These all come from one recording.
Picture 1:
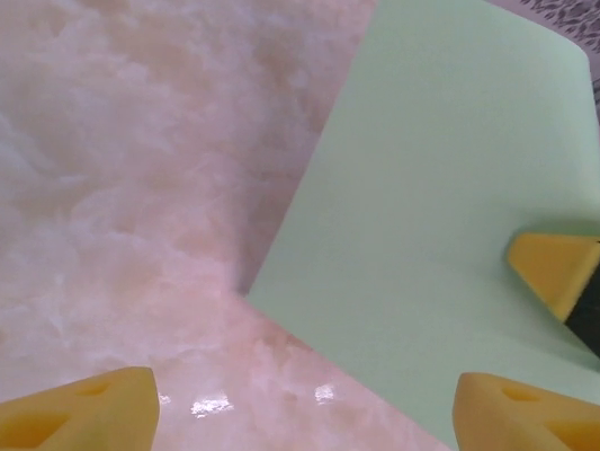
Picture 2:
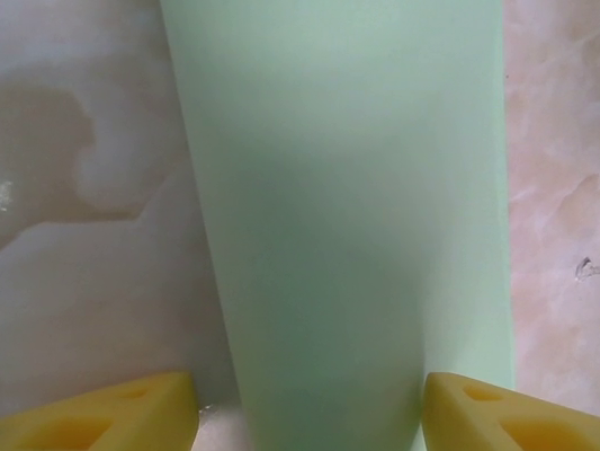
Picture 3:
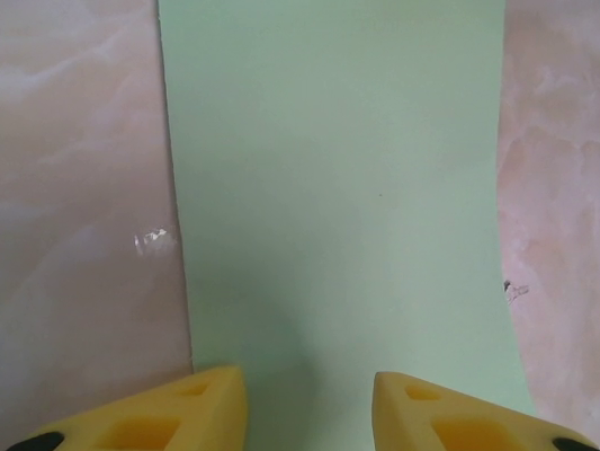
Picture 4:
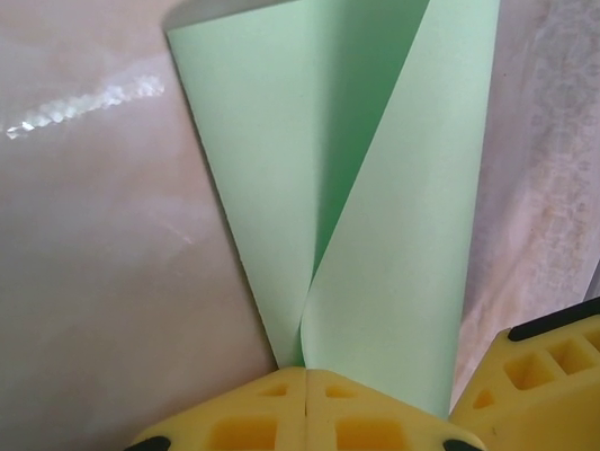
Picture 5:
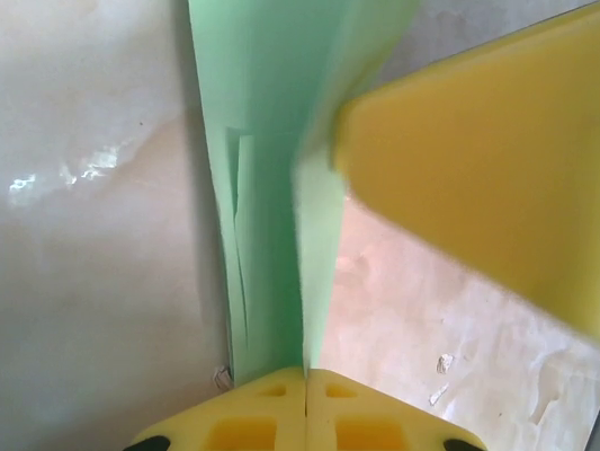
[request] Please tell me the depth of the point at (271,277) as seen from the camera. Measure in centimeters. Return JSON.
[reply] {"result_cm": 9.1}
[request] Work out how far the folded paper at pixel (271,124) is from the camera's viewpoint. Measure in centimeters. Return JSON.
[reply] {"result_cm": 8.8}
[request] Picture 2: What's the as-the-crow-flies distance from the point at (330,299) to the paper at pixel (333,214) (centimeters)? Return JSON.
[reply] {"result_cm": 1.7}
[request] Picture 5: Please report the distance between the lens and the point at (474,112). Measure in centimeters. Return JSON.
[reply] {"result_cm": 5.0}
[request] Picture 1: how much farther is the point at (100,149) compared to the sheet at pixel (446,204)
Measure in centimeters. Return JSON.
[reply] {"result_cm": 5.7}
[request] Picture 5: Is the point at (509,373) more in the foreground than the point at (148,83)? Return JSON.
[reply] {"result": false}
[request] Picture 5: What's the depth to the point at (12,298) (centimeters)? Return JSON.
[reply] {"result_cm": 6.3}
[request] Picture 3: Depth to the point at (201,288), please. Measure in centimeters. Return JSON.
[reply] {"result_cm": 9.3}
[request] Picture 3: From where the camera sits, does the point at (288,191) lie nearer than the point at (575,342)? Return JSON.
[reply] {"result": true}
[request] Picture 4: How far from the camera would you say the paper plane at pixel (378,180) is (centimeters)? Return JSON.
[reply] {"result_cm": 9.7}
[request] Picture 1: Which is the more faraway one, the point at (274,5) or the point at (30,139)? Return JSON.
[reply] {"result": "point at (274,5)"}
